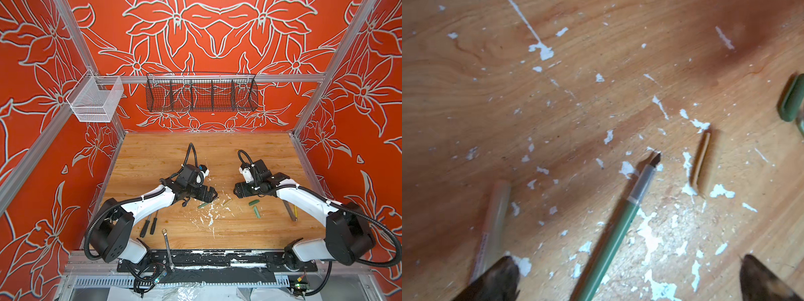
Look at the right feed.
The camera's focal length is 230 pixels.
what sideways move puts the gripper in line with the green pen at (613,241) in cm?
0.8 cm to the left.
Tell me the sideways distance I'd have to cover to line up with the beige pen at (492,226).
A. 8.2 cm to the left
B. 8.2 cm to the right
A
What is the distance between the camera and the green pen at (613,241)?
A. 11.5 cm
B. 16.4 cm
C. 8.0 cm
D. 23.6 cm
B
